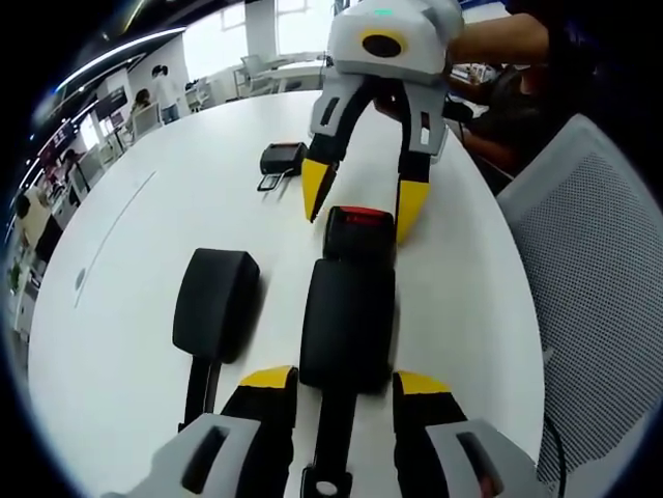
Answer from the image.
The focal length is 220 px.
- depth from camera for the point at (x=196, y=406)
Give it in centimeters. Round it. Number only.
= 10
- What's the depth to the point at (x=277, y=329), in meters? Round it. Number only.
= 0.14
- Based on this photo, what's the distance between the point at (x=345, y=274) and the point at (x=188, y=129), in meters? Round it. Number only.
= 0.64
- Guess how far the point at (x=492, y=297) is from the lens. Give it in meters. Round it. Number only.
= 0.15
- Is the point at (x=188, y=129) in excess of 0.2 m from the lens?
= yes
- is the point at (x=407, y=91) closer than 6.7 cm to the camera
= no
